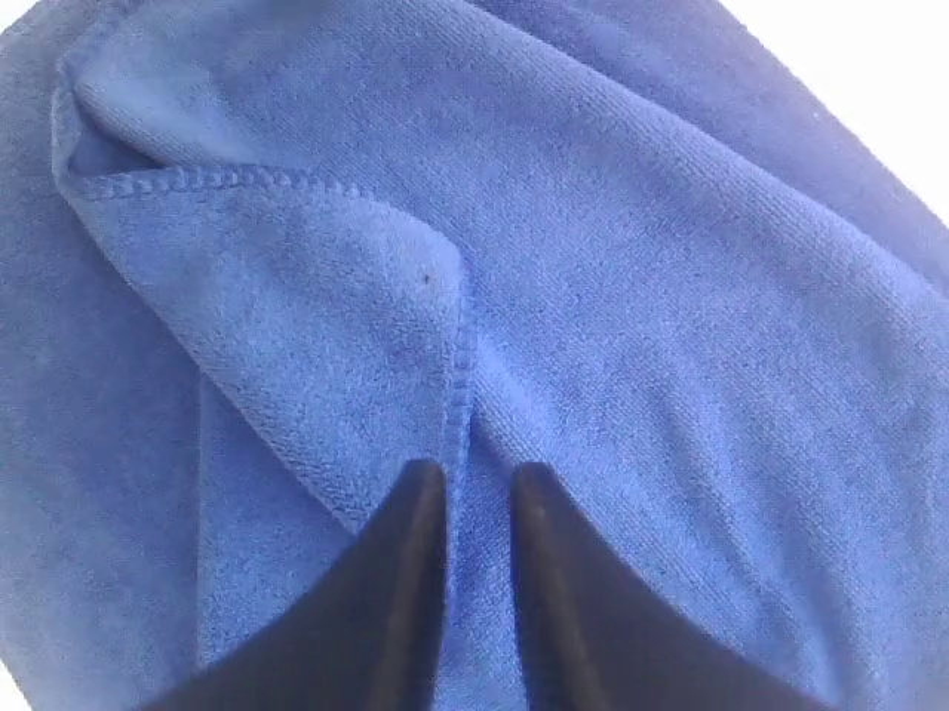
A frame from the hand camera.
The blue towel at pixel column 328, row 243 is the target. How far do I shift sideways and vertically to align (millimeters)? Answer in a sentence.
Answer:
To center the blue towel on the tool axis, the gripper moves 37 millimeters to the left and 29 millimeters up.
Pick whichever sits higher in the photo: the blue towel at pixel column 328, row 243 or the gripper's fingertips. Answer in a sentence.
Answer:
The blue towel at pixel column 328, row 243 is higher in the photo.
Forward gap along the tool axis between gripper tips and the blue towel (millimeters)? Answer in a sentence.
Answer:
To be level with the blue towel, the gripper must still advance 79 millimeters.
